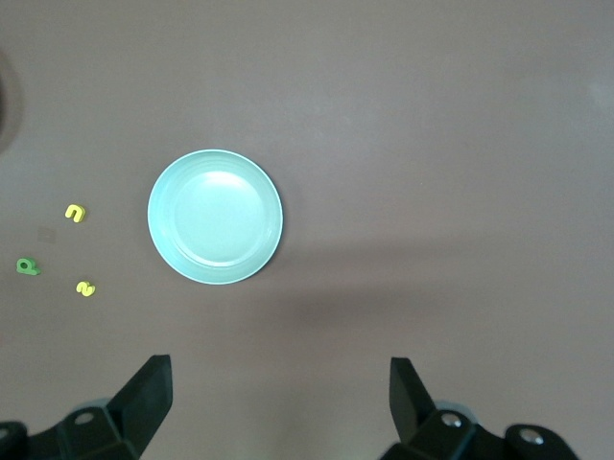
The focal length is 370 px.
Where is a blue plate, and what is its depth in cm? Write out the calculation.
Pixel: (214, 211)
Endpoints: (215, 149), (215, 284)
Size in the image = 284 - 149 = 135 px
Actual size: about 19.9 cm
Distance = focal length * actual size / size in the image = 370 * 19.9 / 135 = 54.5 cm
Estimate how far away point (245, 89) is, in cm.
53.9
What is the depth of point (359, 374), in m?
0.59
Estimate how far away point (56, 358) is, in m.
0.61
